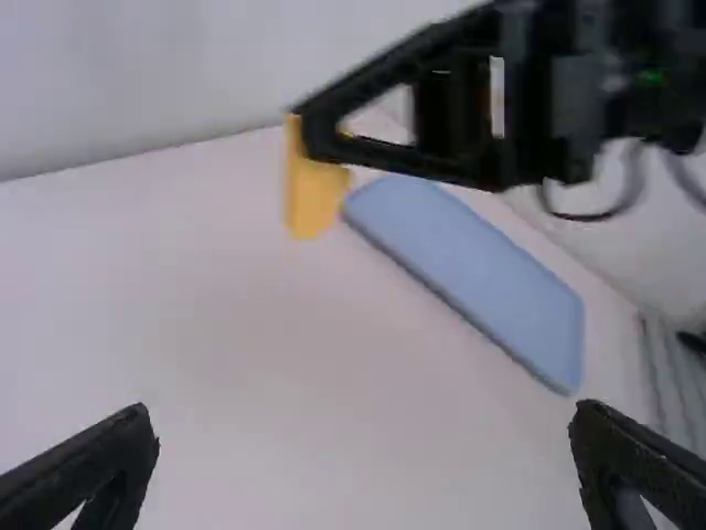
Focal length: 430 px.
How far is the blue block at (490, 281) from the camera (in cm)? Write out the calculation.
Real span ≈ 38.5 cm
Endpoints: (372, 184), (581, 355)
Span in the image = √((581 - 372)² + (355 - 184)²) = 270 px
Depth = focal length × real span / span in the image = 430 × 38.5 / 270 = 61.3 cm
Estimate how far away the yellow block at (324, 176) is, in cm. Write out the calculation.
Real span ≈ 2.8 cm
Endpoints: (287, 176), (351, 176)
Span in the image = 351 - 287 = 64 px
Depth = focal length × real span / span in the image = 430 × 2.8 / 64 = 18.8 cm
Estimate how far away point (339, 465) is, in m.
0.319
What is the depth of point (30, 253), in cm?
31.7
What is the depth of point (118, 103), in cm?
41.4
